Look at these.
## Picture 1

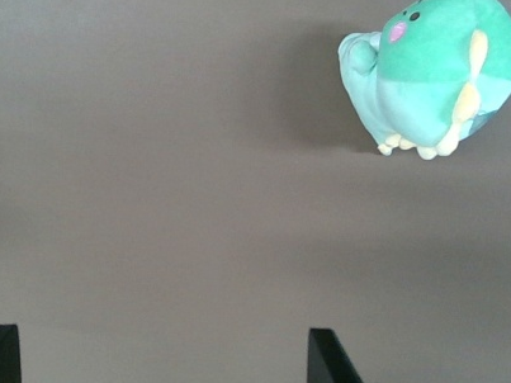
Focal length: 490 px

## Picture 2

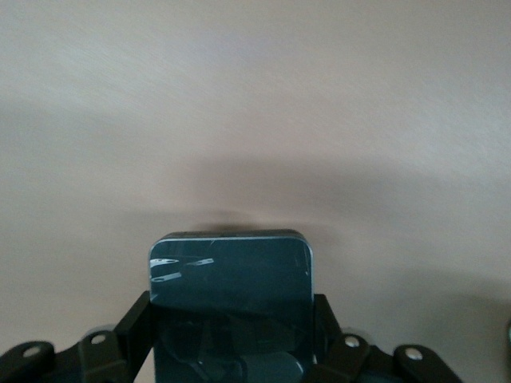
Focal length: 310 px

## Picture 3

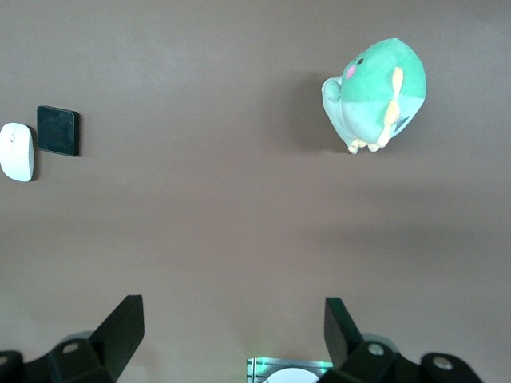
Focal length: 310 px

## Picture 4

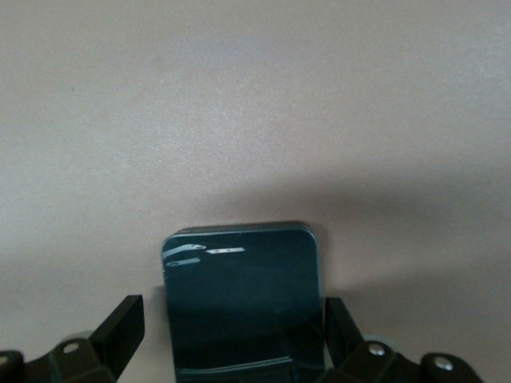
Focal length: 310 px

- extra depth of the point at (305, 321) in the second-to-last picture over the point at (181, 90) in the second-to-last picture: 10.1cm
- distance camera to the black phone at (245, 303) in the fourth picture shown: 14.4cm
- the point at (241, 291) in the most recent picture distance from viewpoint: 14.4cm
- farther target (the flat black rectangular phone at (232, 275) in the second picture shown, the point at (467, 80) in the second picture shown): The point at (467, 80) in the second picture shown
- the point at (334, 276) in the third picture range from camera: 62.6cm
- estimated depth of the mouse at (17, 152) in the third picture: 57.4cm
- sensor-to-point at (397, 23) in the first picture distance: 39.6cm
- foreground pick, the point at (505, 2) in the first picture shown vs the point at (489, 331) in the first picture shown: The point at (505, 2) in the first picture shown
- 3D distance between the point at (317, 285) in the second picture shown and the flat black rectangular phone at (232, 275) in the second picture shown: 7.8cm
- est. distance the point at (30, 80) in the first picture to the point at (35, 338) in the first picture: 33.0cm
